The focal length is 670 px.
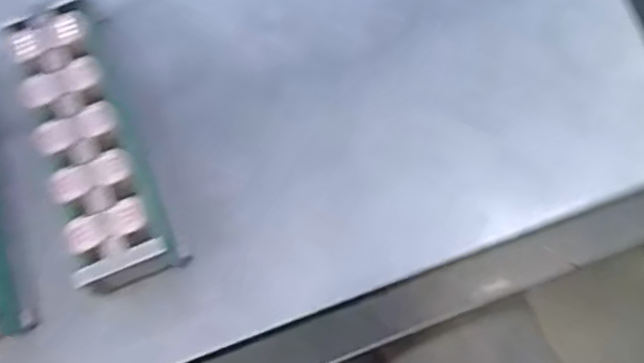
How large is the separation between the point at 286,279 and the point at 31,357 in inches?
6.78

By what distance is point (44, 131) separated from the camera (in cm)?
45.7

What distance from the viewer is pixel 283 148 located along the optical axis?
18.94 inches

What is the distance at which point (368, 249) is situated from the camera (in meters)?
0.445

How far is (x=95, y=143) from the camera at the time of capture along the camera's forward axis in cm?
45.0

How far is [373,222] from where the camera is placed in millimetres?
450

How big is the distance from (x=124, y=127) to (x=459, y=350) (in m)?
0.291

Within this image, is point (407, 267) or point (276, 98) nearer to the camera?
point (407, 267)

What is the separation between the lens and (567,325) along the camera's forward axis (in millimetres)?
1047

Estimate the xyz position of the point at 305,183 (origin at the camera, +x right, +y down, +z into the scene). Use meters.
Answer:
(-0.009, 0.001, 0.470)

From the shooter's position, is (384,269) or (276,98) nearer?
(384,269)

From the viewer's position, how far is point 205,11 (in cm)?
50.9

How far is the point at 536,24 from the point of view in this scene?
0.458m

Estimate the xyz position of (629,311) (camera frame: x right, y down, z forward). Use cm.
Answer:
(50.2, 21.4, 103.6)

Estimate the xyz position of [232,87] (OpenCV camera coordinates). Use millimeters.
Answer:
(-60, -66, 495)

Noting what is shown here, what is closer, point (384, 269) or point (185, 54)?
point (384, 269)

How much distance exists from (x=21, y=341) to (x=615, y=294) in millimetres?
872

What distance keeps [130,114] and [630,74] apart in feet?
1.121

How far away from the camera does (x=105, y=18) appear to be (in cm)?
49.5

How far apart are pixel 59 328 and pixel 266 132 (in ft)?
0.607

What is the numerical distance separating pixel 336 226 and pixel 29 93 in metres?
0.212
